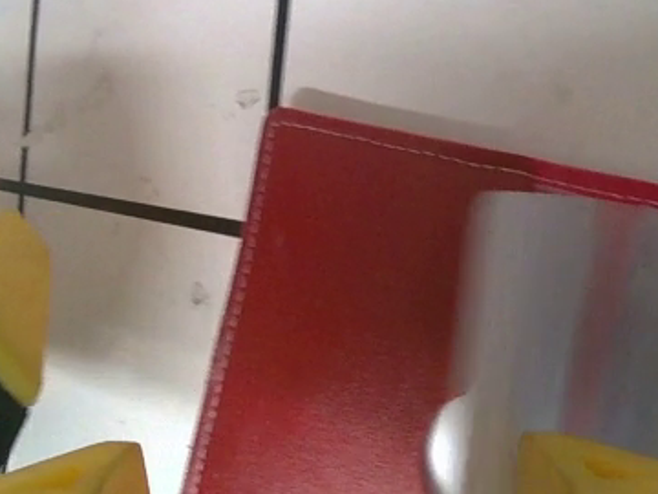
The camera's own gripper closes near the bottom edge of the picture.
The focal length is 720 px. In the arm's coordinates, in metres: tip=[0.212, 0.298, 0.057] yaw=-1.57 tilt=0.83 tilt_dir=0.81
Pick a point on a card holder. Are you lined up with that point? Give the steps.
Card holder: pixel (351, 368)
Going straight down, the gripper lands at: (474, 417)
Error right in the picture ≈ -0.025 m
Error up in the picture ≈ 0.006 m
Picture right, in the arm's axes = (cos(yaw), sin(yaw)) = (cos(-1.57), sin(-1.57)) = (0.001, -1.000)
Picture up, in the arm's axes = (-sin(yaw), cos(yaw)) = (1.000, 0.001)
Move = error right × picture right + error up × picture up = -0.025 × (0.001, -1.000) + 0.006 × (1.000, 0.001) = (0.006, 0.025) m
Target = tip + move = (0.212, 0.298) + (0.006, 0.025) = (0.218, 0.323) m
Distance to move = √(0.006² + 0.025²) = 0.026 m
Lined up (within 0.02 m)? 0.026 ≥ 0.02, so no
